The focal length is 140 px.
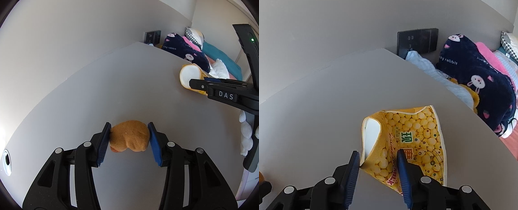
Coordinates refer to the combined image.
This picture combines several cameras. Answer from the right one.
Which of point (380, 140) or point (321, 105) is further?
point (321, 105)

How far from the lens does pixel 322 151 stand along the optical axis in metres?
0.148

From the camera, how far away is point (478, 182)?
122 millimetres

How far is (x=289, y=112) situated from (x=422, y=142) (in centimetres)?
21.1

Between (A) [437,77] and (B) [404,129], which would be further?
(A) [437,77]

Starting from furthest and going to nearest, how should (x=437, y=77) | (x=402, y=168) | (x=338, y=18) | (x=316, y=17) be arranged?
(x=437, y=77)
(x=338, y=18)
(x=316, y=17)
(x=402, y=168)

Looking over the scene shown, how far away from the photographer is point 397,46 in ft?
1.176

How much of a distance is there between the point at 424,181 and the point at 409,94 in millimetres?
159

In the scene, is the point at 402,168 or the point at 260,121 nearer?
the point at 402,168

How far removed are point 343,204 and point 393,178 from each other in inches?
2.17

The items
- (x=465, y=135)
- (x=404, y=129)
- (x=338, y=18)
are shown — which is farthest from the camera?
(x=338, y=18)

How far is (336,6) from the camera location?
0.200 metres

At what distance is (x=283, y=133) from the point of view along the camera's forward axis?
0.161m

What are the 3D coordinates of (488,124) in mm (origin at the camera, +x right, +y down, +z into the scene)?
(270, 43, 295)

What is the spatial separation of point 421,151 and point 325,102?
161 millimetres

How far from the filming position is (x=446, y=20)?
0.391 metres

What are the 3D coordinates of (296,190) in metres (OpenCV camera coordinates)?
(-0.055, 0.050, 0.057)

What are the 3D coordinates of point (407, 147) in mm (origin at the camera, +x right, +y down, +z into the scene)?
(18, 40, 126)

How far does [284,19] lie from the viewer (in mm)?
152

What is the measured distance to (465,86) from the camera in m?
0.329

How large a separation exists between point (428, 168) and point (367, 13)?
0.301 m

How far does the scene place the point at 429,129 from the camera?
136mm

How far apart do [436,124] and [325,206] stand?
0.124 metres
